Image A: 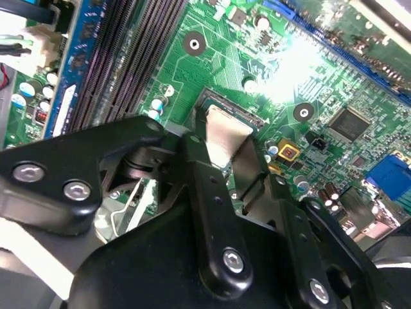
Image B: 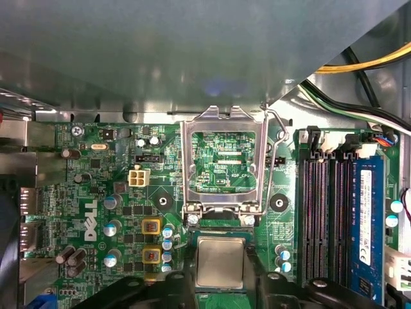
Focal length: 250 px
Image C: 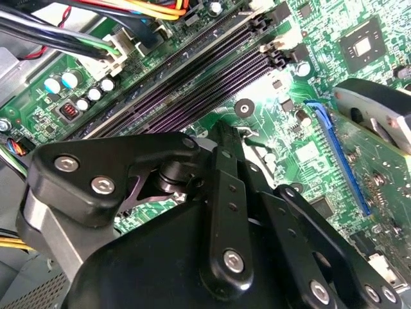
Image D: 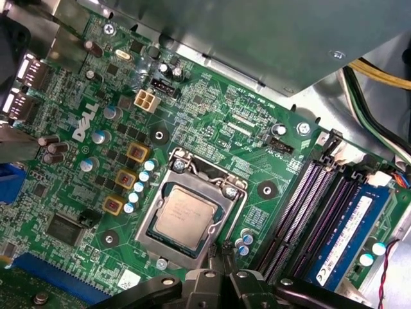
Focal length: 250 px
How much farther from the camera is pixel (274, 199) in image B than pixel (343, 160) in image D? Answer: 1.1 inches
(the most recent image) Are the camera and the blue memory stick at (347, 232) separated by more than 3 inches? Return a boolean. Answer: true
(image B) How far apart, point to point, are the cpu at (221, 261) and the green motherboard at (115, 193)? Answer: 3.1 inches
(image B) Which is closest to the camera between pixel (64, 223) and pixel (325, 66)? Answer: pixel (325, 66)
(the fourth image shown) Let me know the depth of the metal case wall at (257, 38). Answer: 4.1 inches
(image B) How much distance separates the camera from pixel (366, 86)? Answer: 6.8 inches
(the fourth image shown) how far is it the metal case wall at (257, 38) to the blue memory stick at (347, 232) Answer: 4.3 inches
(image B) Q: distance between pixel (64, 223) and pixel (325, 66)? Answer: 7.2 inches
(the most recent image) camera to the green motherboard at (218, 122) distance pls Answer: 6.1 inches
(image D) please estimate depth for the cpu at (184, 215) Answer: 6.0 inches
